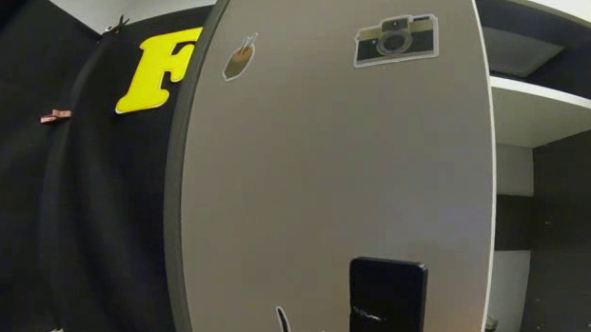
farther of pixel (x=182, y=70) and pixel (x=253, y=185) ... Pixel (x=182, y=70)
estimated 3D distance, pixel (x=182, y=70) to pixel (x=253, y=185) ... 12.9 cm
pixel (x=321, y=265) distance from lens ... 16.3 cm
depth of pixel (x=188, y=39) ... 23.5 cm
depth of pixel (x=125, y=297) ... 20.0 cm
